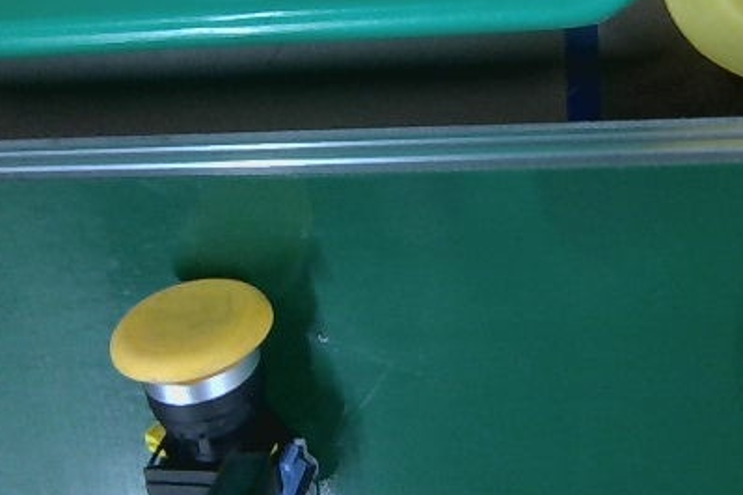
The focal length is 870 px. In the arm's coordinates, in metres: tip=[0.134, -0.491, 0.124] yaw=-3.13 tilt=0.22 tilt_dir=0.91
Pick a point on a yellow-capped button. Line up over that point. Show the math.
Yellow-capped button: at (192, 330)
Spot straight below the gripper: (547, 319)
Offset right in the picture ≈ -0.086 m
Offset up in the picture ≈ 0.003 m
Picture right, in the arm's axes = (cos(yaw), sin(yaw)) = (cos(-3.13), sin(-3.13)) = (-1.000, -0.012)
Picture up, in the arm's axes = (-sin(yaw), cos(yaw)) = (0.012, -1.000)
Move = offset right × picture right + offset up × picture up = -0.086 × (-1.000, -0.012) + 0.003 × (0.012, -1.000) = (0.086, -0.002) m
Goal = tip + move = (0.134, -0.491) + (0.086, -0.002) = (0.220, -0.493) m
Distance to move = √(0.086² + (-0.002)²) = 0.086 m
Lined up to begin with (within 0.02 m)? 0.086 ≥ 0.02, so no
